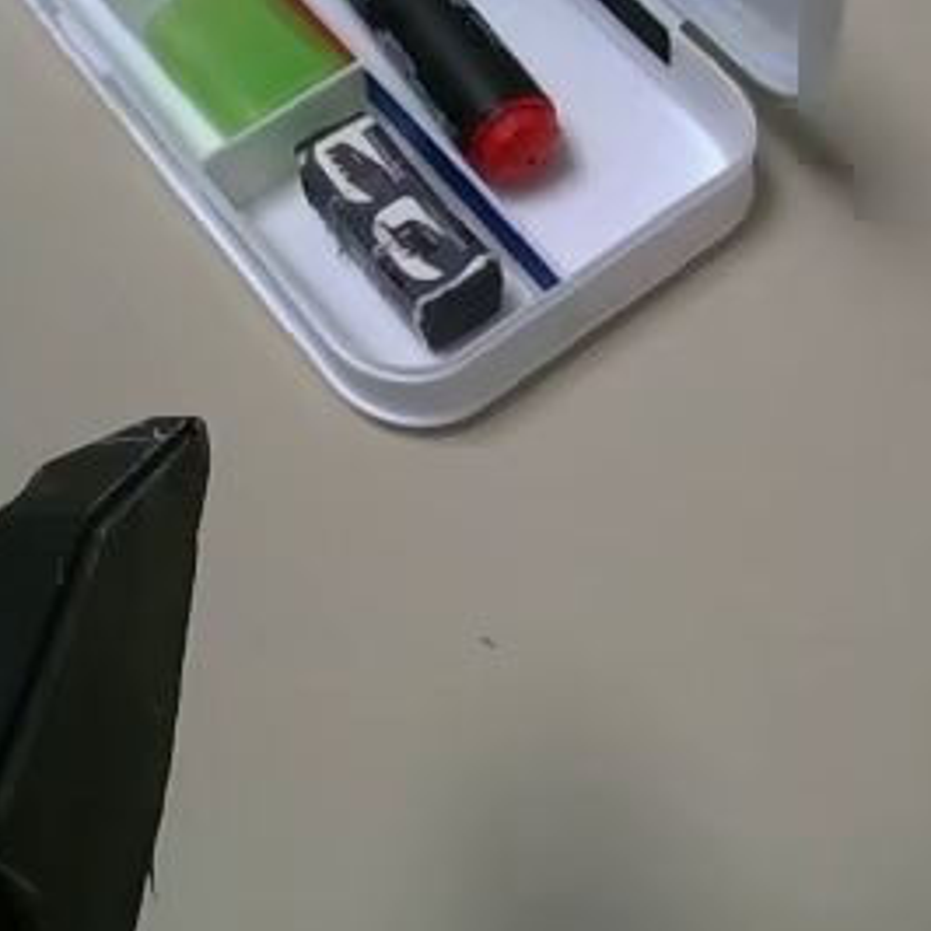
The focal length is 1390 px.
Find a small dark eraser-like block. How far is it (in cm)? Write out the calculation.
Location: (365, 194)
Edges: (317, 136), (482, 327)
Size in the image = sqrt((482 - 317)**2 + (327 - 136)**2) = 252 px
Actual size ~ 4.4 cm
Depth = focal length * actual size / size in the image = 1390 * 4.4 / 252 = 24.3 cm
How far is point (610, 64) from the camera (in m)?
0.258
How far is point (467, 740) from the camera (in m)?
0.204
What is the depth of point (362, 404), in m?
0.228
